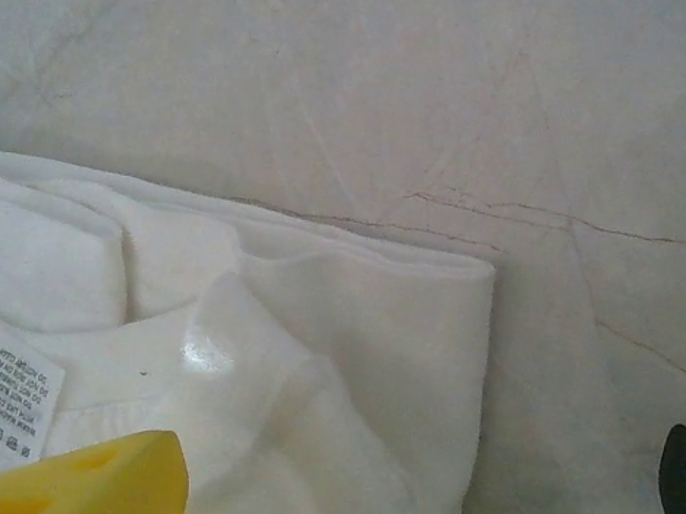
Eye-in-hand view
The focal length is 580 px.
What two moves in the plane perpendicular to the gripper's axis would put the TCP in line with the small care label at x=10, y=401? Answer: Left: 102 millimeters, then down: 26 millimeters.
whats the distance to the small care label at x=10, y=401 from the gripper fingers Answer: 114 millimeters.
